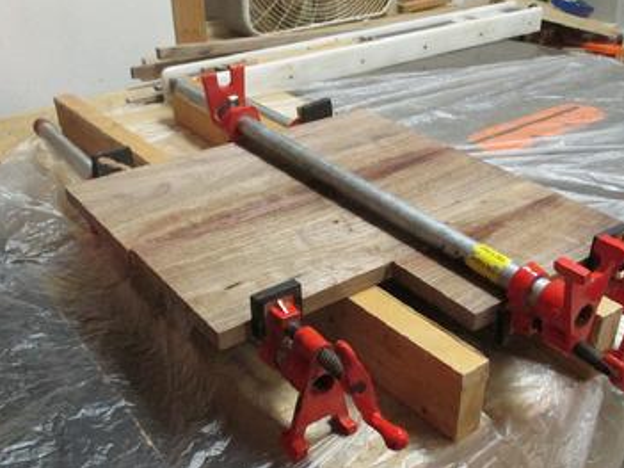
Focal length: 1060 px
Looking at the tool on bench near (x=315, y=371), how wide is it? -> ~3.7 inches
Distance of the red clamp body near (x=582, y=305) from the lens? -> ~34.8 inches
